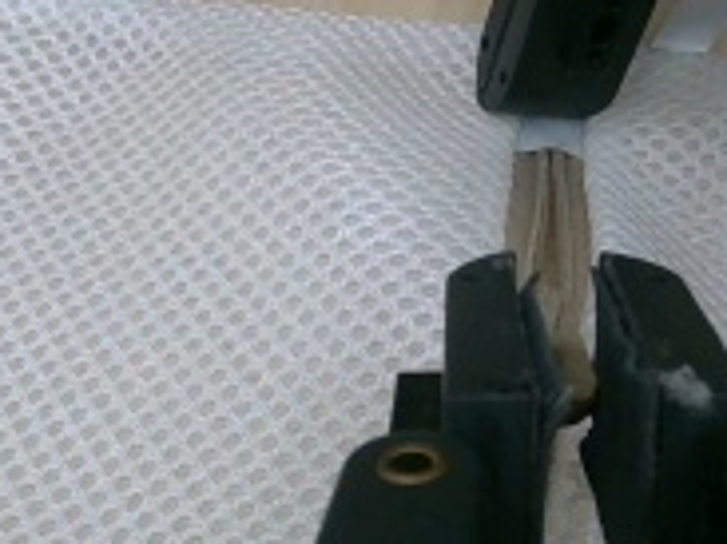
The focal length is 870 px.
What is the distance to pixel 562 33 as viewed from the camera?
0.481 feet

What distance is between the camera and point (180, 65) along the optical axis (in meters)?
0.184

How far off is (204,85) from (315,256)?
0.048 m

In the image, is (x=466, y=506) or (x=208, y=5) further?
(x=208, y=5)

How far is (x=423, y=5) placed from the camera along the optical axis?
19.4cm

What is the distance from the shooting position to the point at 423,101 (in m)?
0.172

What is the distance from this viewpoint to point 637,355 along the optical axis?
3.09 inches

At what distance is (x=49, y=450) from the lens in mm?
149

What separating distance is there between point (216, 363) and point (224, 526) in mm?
28

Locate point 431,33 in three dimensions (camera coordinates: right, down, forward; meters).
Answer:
(0.015, -0.050, 0.180)

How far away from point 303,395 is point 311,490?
16 mm

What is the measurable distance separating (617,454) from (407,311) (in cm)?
7.0

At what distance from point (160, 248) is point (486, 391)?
0.101m

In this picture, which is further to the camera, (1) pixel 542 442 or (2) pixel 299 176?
(2) pixel 299 176

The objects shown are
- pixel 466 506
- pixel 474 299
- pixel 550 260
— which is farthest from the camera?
pixel 550 260

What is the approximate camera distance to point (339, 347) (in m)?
0.151

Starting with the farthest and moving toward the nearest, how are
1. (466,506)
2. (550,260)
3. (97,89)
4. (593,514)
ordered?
(97,89) > (550,260) > (593,514) > (466,506)

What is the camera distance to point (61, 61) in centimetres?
18.7

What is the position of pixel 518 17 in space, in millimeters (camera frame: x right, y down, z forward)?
(28, -45, 149)

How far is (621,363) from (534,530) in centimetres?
1.8

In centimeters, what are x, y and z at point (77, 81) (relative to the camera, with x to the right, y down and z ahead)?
(-5.7, -3.9, 18.4)

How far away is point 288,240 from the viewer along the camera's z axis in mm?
161

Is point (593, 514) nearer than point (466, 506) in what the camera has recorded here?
No
